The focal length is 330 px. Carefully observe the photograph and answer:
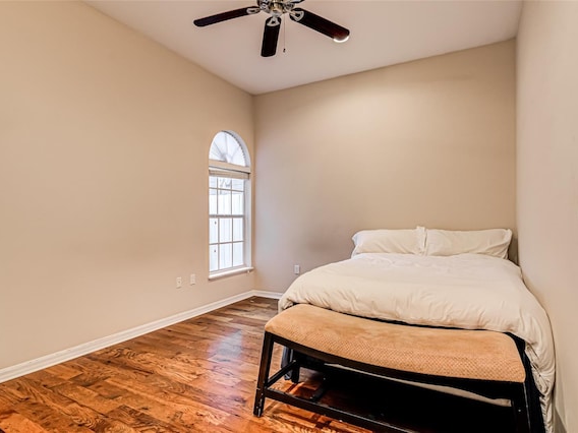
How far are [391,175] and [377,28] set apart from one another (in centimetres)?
154

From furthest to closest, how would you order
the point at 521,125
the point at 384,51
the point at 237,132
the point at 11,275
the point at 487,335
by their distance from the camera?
the point at 237,132 → the point at 384,51 → the point at 521,125 → the point at 11,275 → the point at 487,335

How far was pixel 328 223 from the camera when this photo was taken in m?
4.22

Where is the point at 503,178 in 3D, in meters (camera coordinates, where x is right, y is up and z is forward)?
(2.17, 0.39, 3.32)

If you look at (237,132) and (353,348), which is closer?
(353,348)

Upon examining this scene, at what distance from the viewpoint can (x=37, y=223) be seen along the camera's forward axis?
242 centimetres

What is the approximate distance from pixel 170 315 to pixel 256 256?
157 cm

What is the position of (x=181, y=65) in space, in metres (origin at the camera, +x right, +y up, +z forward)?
(-1.19, 1.67, 3.64)

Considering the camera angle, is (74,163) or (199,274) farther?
(199,274)

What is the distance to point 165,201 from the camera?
3460 millimetres

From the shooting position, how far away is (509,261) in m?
2.90

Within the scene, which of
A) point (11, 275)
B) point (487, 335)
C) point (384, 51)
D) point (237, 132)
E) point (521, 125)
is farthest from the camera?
point (237, 132)

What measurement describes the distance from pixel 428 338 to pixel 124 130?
2.98 m

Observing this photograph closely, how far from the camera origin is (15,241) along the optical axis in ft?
7.58

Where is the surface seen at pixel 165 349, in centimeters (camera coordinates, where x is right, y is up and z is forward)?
(-105, -113, 279)

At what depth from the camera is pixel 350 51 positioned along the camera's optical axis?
3.49m

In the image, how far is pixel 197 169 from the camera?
385 cm

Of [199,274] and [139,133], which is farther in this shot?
[199,274]

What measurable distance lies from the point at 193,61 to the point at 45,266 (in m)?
2.61

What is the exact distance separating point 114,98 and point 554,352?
11.8ft

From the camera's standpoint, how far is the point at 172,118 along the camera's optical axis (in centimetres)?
353

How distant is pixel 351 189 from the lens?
13.4ft

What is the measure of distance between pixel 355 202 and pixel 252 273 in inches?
71.7
